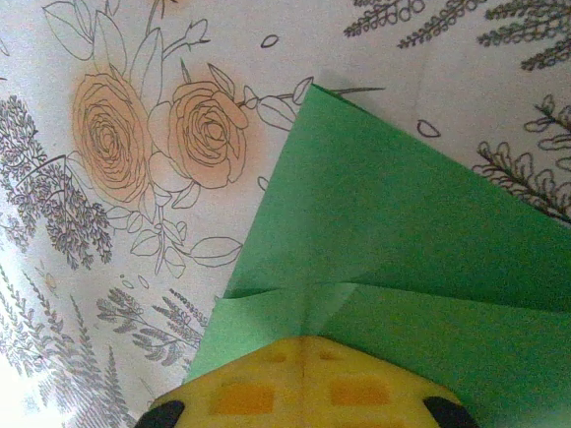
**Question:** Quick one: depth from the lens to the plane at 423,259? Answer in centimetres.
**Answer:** 7.0cm

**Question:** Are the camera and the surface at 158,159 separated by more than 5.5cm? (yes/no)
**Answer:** yes

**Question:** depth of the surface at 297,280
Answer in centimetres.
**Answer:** 8.8cm

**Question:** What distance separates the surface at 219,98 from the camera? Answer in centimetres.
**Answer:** 8.8cm

